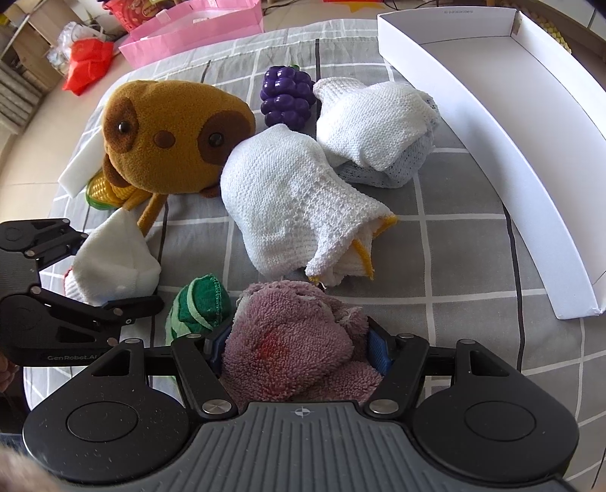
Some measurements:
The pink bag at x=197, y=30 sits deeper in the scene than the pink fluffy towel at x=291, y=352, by 19.0 centimeters.
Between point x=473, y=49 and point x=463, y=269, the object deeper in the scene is point x=473, y=49.
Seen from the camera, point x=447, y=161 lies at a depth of 18.3 centimeters.
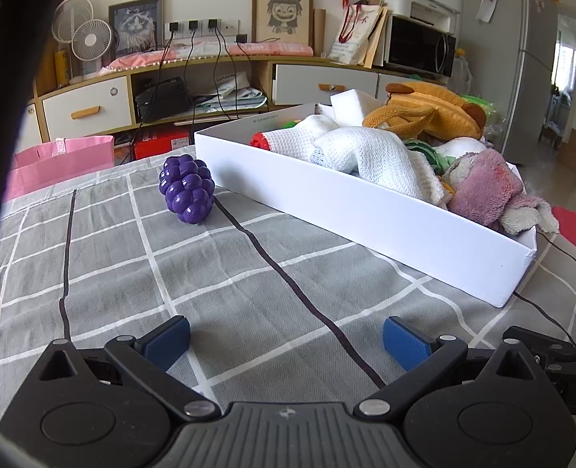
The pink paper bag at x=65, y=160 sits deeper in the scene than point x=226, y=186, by 5.5 centimeters.
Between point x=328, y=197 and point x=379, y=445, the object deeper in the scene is point x=328, y=197.
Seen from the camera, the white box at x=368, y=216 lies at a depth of 18.0 centimeters.
